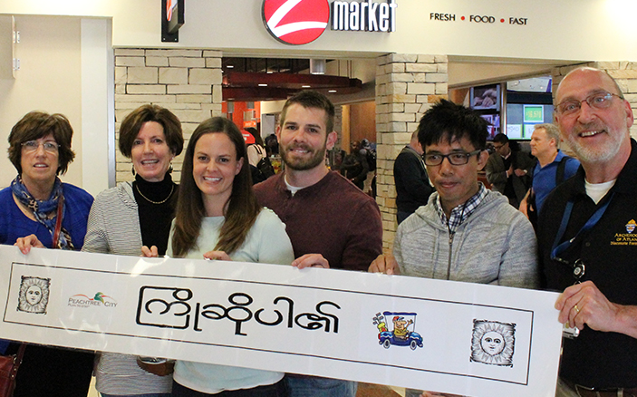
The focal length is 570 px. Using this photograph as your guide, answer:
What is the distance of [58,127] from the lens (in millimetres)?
2378

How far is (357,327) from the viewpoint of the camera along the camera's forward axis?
1919 mm

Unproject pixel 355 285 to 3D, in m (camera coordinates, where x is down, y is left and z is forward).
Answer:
(0.29, -0.13, 1.94)

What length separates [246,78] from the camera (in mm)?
12026

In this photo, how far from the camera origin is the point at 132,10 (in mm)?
5512

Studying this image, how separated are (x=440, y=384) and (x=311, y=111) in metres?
1.13

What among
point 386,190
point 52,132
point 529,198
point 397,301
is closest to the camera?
point 397,301

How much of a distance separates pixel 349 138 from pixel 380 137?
9.84 m

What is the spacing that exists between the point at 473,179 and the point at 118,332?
1.38 metres

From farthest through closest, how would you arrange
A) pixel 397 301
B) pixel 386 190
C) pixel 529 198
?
1. pixel 386 190
2. pixel 529 198
3. pixel 397 301

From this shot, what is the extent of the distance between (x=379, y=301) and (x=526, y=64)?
20.6ft

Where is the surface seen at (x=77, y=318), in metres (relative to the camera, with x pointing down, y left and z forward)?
(0.45, 0.91, 2.15)

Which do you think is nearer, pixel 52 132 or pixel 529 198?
pixel 52 132

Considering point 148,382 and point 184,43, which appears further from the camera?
point 184,43

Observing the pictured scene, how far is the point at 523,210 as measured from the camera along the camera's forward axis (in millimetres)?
5050

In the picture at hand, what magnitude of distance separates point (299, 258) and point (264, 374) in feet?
1.34

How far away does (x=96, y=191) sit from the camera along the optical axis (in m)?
5.68

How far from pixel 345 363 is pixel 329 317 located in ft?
0.52

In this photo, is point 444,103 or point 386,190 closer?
point 444,103

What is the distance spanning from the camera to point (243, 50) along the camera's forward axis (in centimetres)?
598

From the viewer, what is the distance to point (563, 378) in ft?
6.19

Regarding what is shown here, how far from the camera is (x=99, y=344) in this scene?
211 cm

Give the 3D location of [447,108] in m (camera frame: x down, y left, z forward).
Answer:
(-0.30, -0.43, 1.92)
